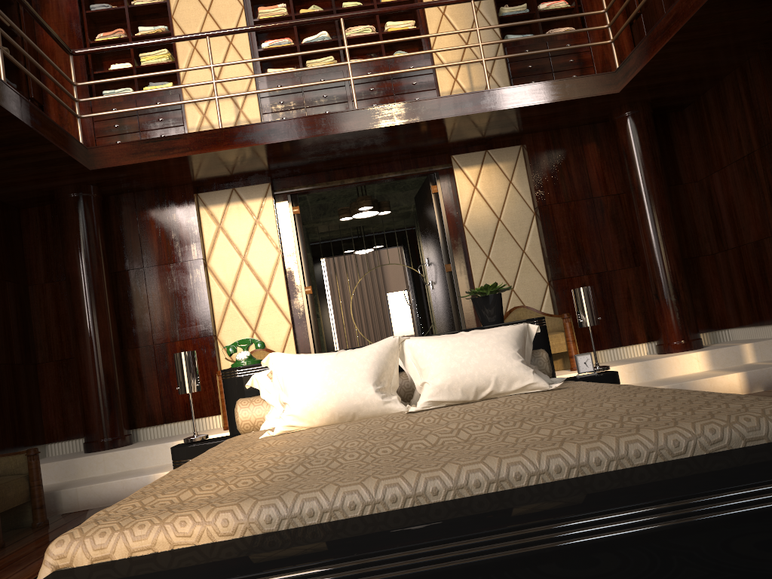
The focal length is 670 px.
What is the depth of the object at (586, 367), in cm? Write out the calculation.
Edges: (586, 353), (589, 376)
Physical size ≈ 10.4 cm
Size in the image = sqrt((589 - 586)^2 + (376 - 353)^2) = 23 px
Distance = focal length * physical size / size in the image = 670 * 10.4 / 23 = 303.0 cm
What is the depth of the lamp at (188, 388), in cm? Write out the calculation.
Edges: (185, 351), (194, 438)
Physical size ≈ 38.6 cm
Size in the image = sqrt((194 - 185)^2 + (438 - 351)^2) = 87 px
Distance = focal length * physical size / size in the image = 670 * 38.6 / 87 = 297.3 cm
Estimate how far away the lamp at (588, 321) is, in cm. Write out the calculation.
Edges: (580, 286), (601, 371)
Physical size ≈ 39.9 cm
Size in the image = sqrt((601 - 580)^2 + (371 - 286)^2) = 88 px
Distance = focal length * physical size / size in the image = 670 * 39.9 / 88 = 303.8 cm
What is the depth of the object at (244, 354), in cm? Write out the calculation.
Edges: (225, 353), (265, 346)
Physical size ≈ 19.4 cm
Size in the image = sqrt((265 - 225)^2 + (353 - 346)^2) = 41 px
Distance = focal length * physical size / size in the image = 670 * 19.4 / 41 = 317.0 cm
